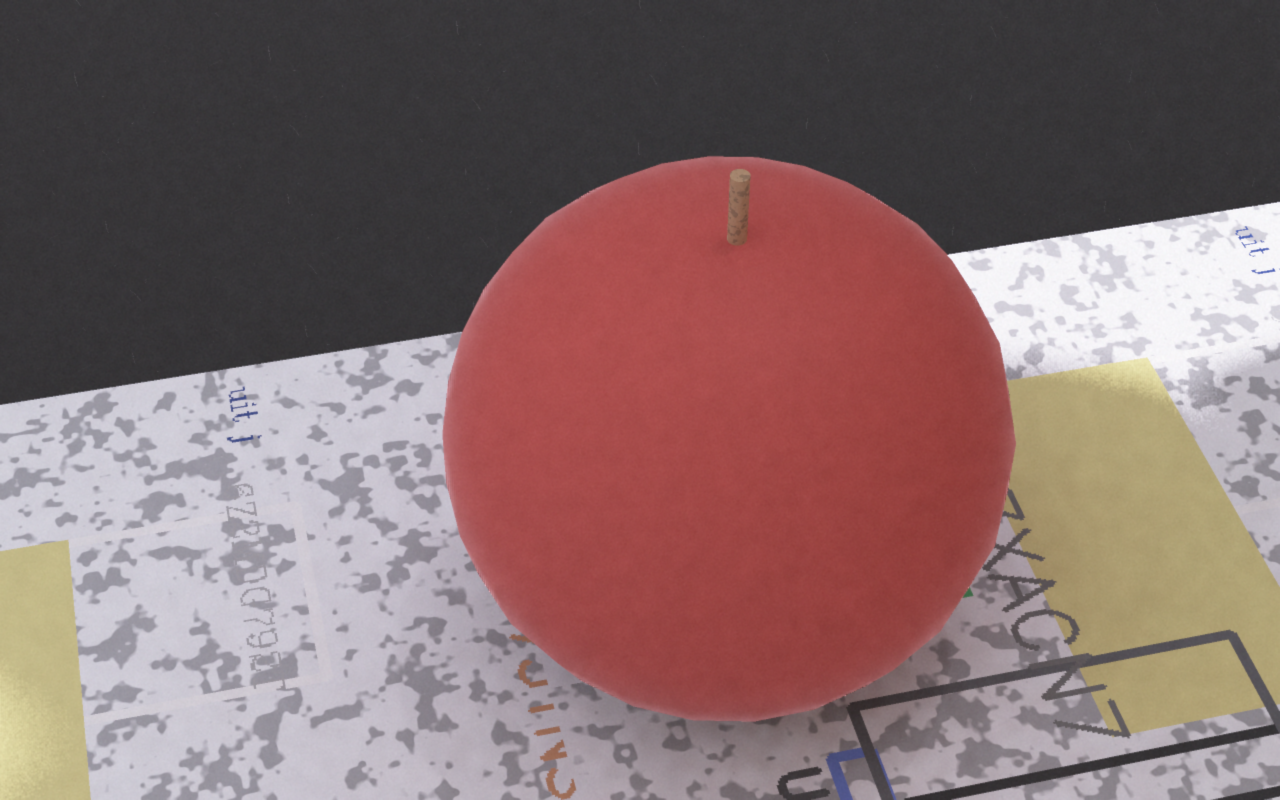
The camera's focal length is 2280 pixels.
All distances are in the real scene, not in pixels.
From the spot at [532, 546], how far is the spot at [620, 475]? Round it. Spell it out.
two centimetres
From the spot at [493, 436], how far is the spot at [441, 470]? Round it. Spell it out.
seven centimetres
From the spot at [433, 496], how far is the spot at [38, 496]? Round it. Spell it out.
six centimetres
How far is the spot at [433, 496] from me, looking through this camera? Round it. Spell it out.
thirty-five centimetres
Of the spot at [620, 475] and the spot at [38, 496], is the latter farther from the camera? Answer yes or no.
yes
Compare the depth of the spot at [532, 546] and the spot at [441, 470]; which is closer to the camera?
the spot at [532, 546]
